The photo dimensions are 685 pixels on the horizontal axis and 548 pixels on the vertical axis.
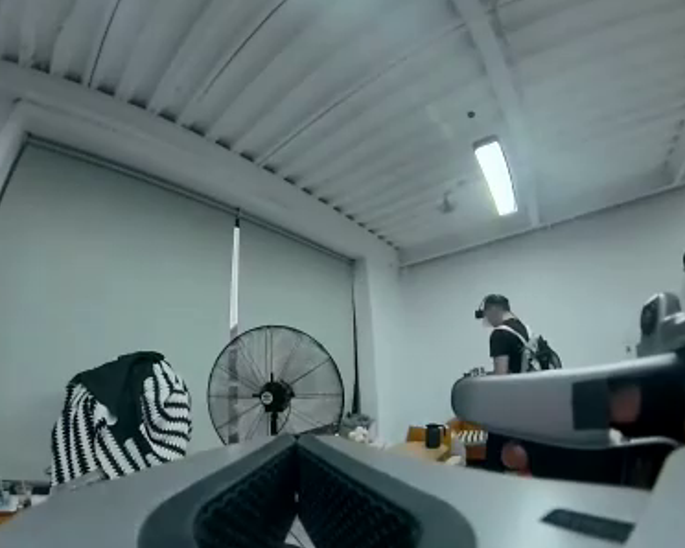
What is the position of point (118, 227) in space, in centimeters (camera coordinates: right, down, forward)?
(-141.0, -34.2, 141.9)

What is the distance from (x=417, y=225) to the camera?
11.298 feet

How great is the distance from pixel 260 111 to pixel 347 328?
7.573 ft

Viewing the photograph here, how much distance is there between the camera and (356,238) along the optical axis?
3294mm

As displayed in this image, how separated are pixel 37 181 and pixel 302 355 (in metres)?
1.941

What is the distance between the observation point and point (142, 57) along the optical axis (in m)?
1.151

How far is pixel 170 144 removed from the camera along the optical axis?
1.602 metres

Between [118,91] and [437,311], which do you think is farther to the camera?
[437,311]

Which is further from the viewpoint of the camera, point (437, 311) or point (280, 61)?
point (437, 311)

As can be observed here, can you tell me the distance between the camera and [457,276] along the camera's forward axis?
141.58 inches

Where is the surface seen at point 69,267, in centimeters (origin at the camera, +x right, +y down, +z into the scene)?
(-153.2, -7.8, 111.2)

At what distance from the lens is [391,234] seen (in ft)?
11.942

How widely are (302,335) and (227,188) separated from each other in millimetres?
1354

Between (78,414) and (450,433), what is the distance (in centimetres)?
282.1

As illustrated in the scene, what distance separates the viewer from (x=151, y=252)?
1.570 meters

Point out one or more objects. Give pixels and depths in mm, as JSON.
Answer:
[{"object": "standing fan", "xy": [275, 381], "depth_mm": 1360}]

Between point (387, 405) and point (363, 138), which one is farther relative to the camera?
point (387, 405)

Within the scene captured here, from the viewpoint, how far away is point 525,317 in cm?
297.4
